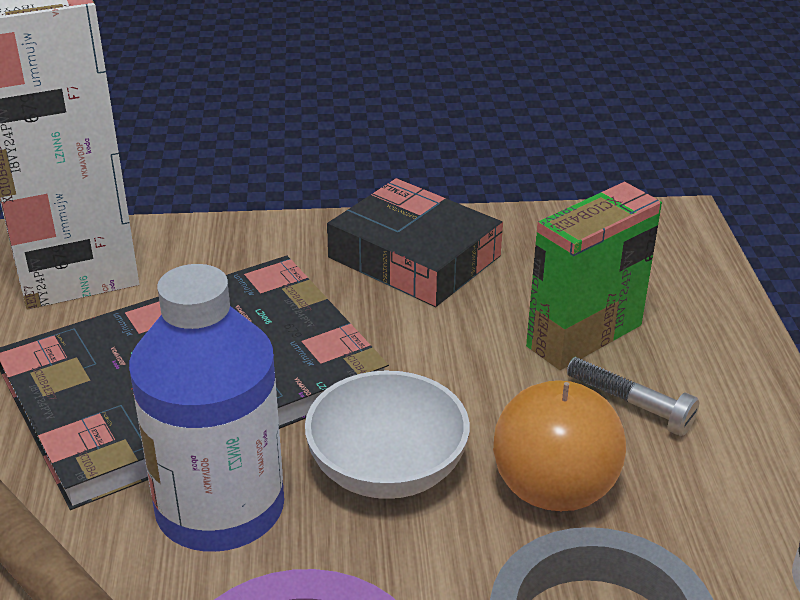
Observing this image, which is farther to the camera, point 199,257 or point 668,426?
point 199,257

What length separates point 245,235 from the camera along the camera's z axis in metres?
0.772

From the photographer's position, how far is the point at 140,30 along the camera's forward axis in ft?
10.207

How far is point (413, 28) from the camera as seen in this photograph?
3.134 meters

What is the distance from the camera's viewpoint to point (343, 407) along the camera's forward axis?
609 mm

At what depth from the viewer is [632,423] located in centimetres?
62.5

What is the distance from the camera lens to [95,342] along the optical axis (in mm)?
653

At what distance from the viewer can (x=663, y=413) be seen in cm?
61.5

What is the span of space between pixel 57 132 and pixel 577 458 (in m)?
0.341

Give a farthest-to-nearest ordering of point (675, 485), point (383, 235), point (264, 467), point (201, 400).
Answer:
1. point (383, 235)
2. point (675, 485)
3. point (264, 467)
4. point (201, 400)

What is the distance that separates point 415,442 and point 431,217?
0.607ft

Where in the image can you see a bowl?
(387,433)

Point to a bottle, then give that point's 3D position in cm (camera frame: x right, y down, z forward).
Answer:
(208, 415), at (-8.3, 5.0, 49.9)

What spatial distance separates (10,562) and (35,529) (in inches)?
0.71

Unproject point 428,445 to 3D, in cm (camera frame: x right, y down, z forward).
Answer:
(1.5, 7.6, 60.3)

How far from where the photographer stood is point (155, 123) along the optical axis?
8.806 ft

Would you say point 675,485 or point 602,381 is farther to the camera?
point 602,381

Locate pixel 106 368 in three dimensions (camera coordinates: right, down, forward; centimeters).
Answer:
(-16.2, 3.8, 63.5)

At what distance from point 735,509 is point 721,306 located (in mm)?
172
